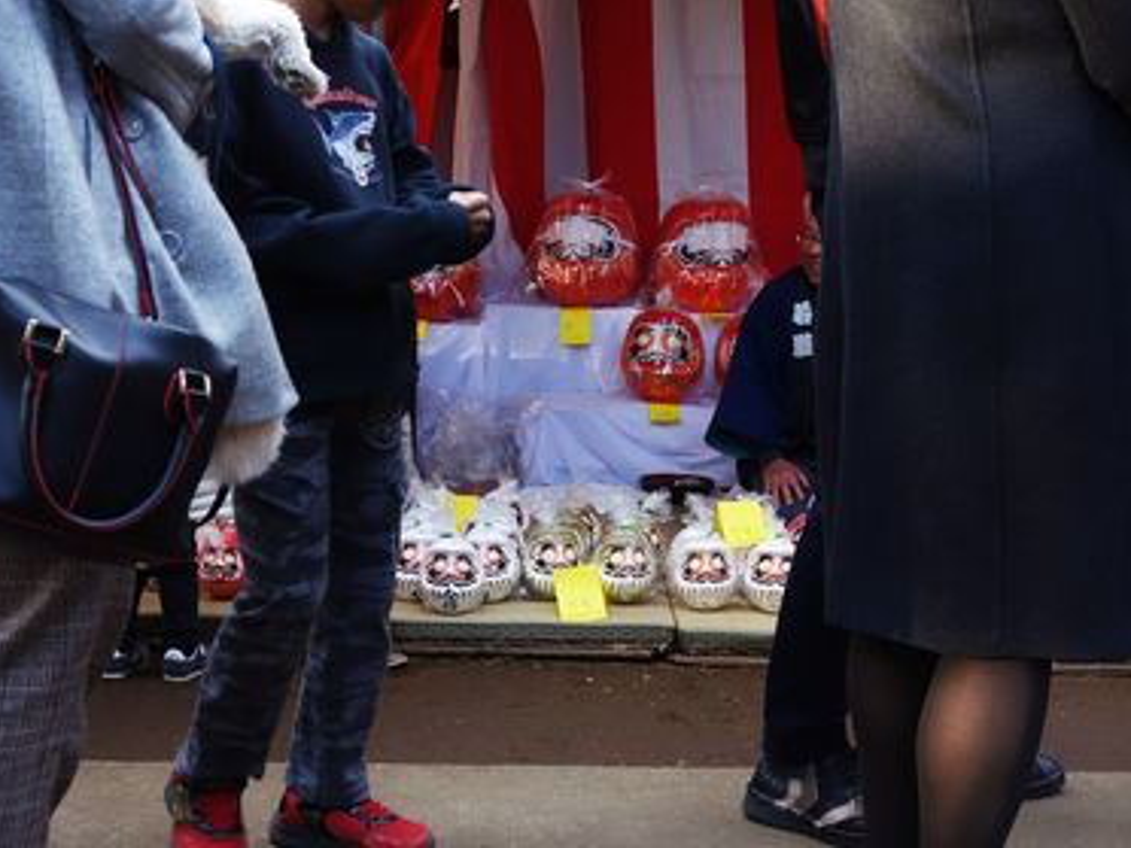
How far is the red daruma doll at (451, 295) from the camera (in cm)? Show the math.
Edge pixels: (412, 290), (481, 290)
Physical size ≈ 21.1 cm
Size in pixels = 481 - 412 = 69 px
Focal length ≈ 1560 px
Distance from the camera = focal length · physical size / size in pixels = 1560 · 21.1 / 69 = 477.0 cm
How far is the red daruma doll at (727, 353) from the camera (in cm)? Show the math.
Edge pixels: (740, 313), (720, 384)
Physical size ≈ 22.0 cm
Size in pixels = √((740 - 720)² + (384 - 313)²) = 74 px
Distance from the camera = focal length · physical size / size in pixels = 1560 · 22.0 / 74 = 463.8 cm
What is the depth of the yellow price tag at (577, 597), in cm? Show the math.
Edge pixels: (580, 565), (580, 623)
Physical size ≈ 14.4 cm
Size in pixels = 623 - 565 = 58 px
Distance from the camera = focal length · physical size / size in pixels = 1560 · 14.4 / 58 = 387.3 cm
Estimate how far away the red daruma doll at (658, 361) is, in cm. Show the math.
Edge pixels: (661, 307), (661, 404)
Physical size ≈ 28.8 cm
Size in pixels = 404 - 307 = 97 px
Distance from the camera = focal length · physical size / size in pixels = 1560 · 28.8 / 97 = 463.2 cm
